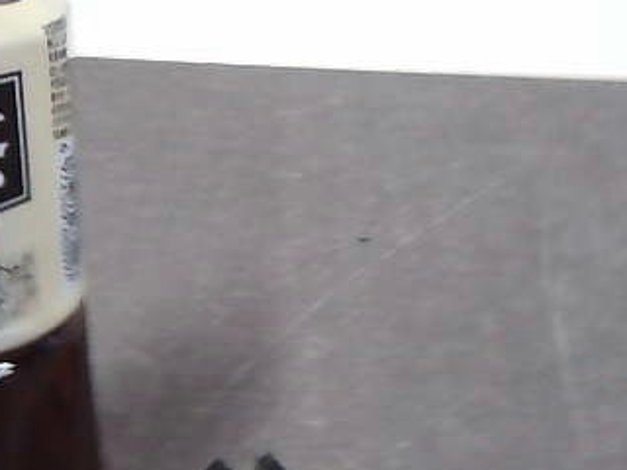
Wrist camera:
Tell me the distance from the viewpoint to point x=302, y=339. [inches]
roughly 15.2 in

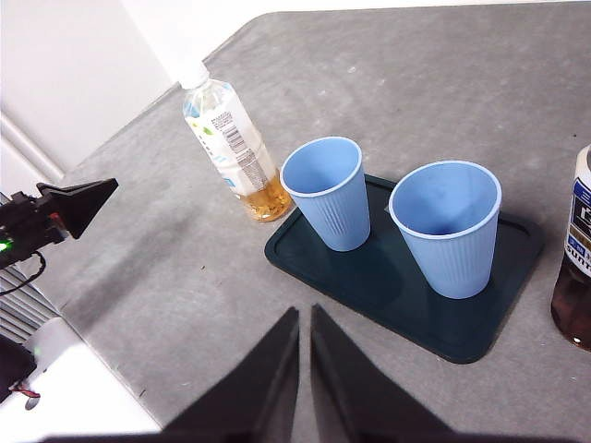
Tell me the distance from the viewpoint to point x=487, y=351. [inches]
roughly 13.9 in

